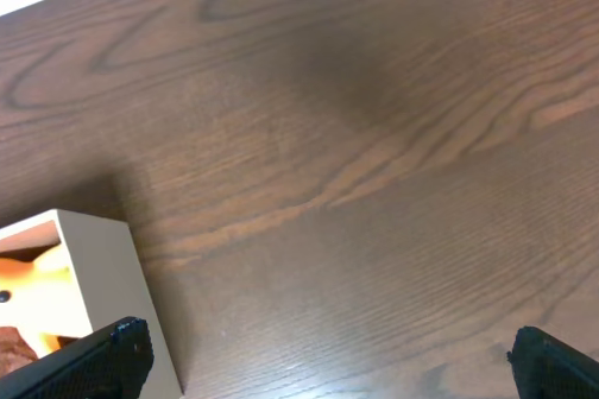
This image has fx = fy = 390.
- fingertip distance (the yellow-orange toy): 34 cm
